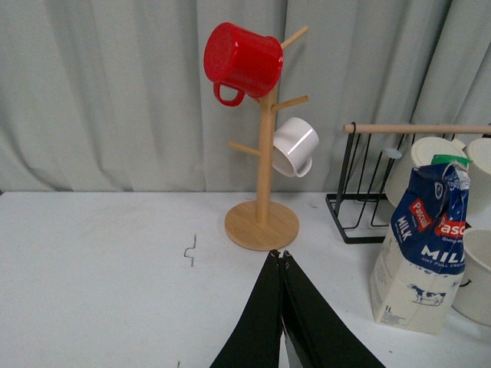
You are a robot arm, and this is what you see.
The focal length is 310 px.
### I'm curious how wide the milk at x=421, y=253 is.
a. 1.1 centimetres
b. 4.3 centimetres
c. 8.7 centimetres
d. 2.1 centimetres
c.

